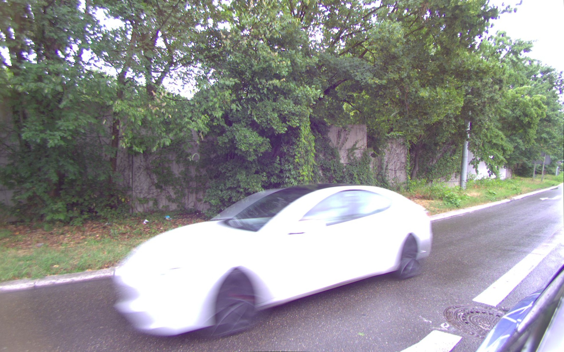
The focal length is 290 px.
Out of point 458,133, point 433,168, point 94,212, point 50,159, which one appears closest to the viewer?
point 50,159

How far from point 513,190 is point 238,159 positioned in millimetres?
19468

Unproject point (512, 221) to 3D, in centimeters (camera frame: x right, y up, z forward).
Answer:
(728, -147, 907)

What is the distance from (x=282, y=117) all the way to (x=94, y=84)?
397cm

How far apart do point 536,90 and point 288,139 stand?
1265 inches

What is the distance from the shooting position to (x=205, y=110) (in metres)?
6.82

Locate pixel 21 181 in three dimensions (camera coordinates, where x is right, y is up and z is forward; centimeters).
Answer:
(-630, -21, 714)

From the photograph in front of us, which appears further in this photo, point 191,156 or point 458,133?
point 458,133

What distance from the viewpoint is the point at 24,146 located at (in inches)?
265

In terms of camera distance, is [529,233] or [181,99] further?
[529,233]

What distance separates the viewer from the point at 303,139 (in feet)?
25.6

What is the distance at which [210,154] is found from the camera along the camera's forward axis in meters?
9.84

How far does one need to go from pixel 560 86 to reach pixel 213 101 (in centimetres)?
4077

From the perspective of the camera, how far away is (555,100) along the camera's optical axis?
28.2m

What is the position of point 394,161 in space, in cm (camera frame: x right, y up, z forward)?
(623, 59, 1559)

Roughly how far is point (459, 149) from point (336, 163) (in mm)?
12308

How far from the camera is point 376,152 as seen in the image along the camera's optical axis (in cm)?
1425

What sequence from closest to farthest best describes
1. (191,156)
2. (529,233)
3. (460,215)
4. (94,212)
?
(529,233), (94,212), (191,156), (460,215)

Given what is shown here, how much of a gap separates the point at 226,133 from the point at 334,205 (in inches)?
146

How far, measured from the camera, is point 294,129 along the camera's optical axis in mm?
8085

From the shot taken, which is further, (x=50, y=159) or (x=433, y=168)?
(x=433, y=168)

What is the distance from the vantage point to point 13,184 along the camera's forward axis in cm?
784

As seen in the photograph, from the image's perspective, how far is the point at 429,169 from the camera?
18958 mm
